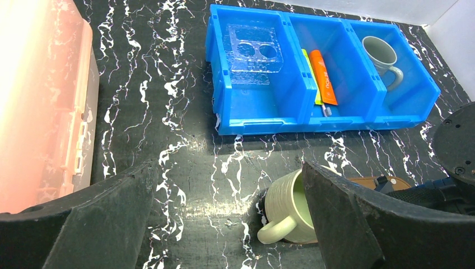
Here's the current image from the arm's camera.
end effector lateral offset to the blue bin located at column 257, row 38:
Right: 5.2 cm
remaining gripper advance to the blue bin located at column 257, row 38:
38.2 cm
